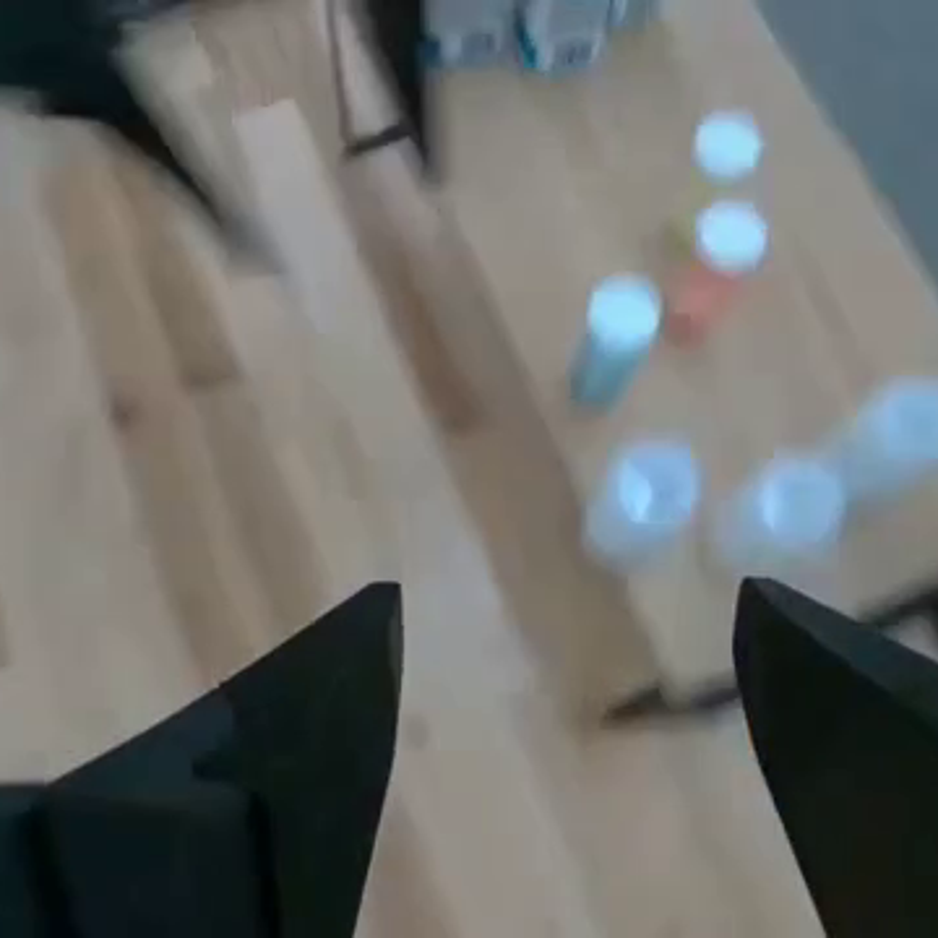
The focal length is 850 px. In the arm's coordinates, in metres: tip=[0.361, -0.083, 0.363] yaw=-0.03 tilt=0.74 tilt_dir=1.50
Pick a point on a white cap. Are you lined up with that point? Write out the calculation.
White cap: at (728, 222)
Where the gripper would land if lowered vertically: (485, 763)
Gap right in the picture ≈ 0.084 m
Gap up in the picture ≈ 0.186 m
Picture right, in the arm's axes = (cos(yaw), sin(yaw)) = (cos(-0.03), sin(-0.03)) = (1.000, -0.030)
Picture up, in the arm's axes = (-sin(yaw), cos(yaw)) = (0.030, 1.000)
Move = gap right × picture right + gap up × picture up = 0.084 × (1.000, -0.030) + 0.186 × (0.030, 1.000) = (0.090, 0.183) m
New position = tip + move = (0.361, -0.083) + (0.090, 0.183) = (0.451, 0.100) m
Distance to move = √(0.090² + 0.183²) = 0.204 m
Lined up (within 0.02 m)? 0.204 ≥ 0.02, so no
